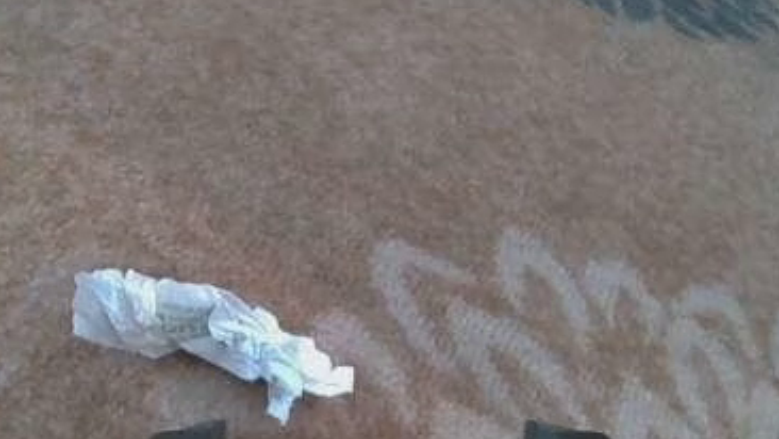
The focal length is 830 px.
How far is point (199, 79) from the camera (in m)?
0.32
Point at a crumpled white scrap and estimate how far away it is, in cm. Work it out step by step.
Pixel: (209, 329)
Endpoints: (74, 281), (344, 393)
Apparent size = √((344 - 74)² + (393 - 281)²) = 292 px
Actual size ≈ 7.6 cm
Depth = focal length · actual size / apparent size = 830 · 7.6 / 292 = 21.6 cm
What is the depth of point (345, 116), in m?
0.34
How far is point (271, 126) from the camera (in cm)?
31.8
